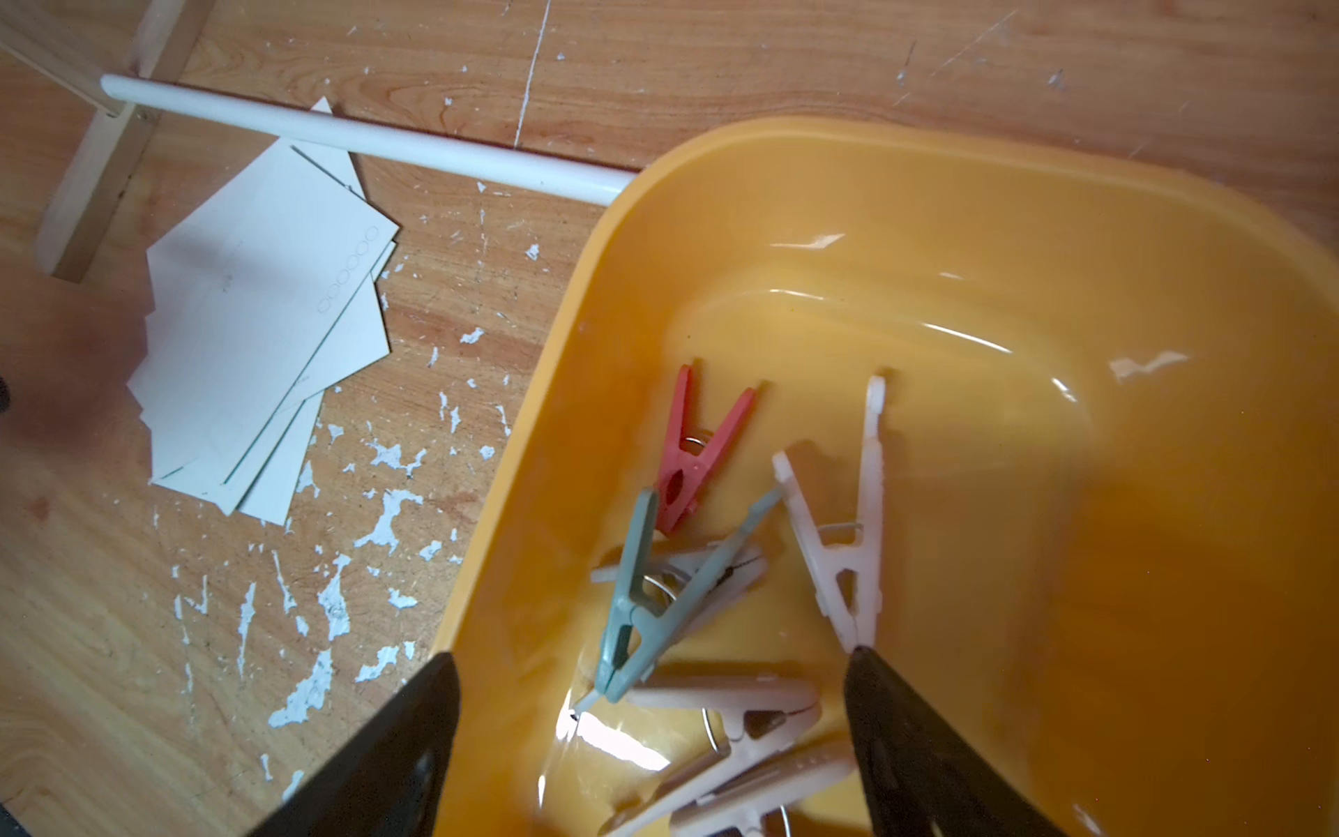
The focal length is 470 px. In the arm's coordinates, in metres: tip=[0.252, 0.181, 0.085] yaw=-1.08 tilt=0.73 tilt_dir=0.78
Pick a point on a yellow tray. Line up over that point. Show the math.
Yellow tray: pixel (1088, 508)
Spot straight below the gripper: (703, 621)
Offset right in the picture ~ 0.113 m
Offset up in the picture ~ 0.034 m
Picture right, in the arm's axes = (cos(yaw), sin(yaw)) = (cos(-1.08), sin(-1.08)) = (0.471, -0.882)
Picture up, in the arm's axes = (-sin(yaw), cos(yaw)) = (0.882, 0.471)
Move = offset right * picture right + offset up * picture up = 0.113 * (0.471, -0.882) + 0.034 * (0.882, 0.471) = (0.083, -0.084) m
New position = tip + move = (0.252, 0.181) + (0.083, -0.084) = (0.335, 0.097) m
Length of the move = sqrt(0.083**2 + (-0.084)**2) = 0.118 m
Lined up before the move (within 0.02 m)? 0.118 >= 0.02, so no
